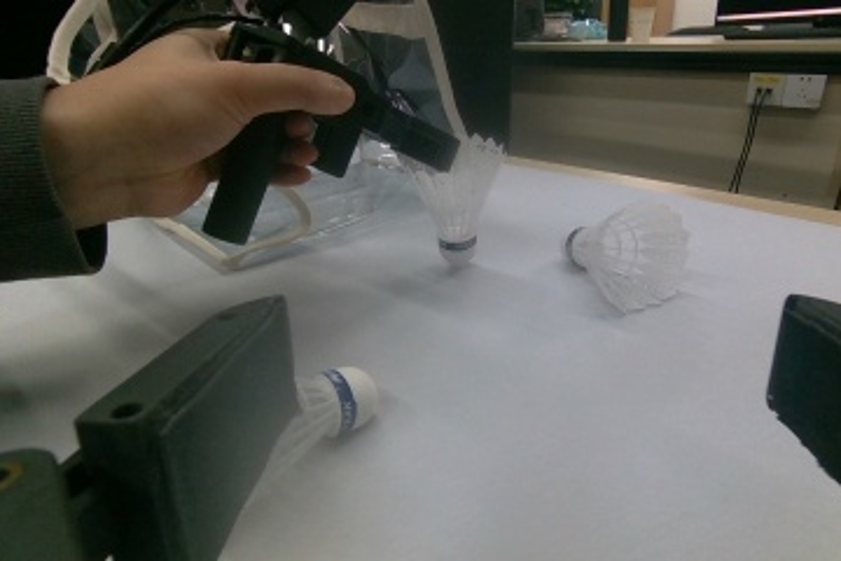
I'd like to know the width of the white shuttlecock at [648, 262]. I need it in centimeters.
6.5 centimeters
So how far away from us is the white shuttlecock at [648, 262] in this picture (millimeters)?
307 millimeters
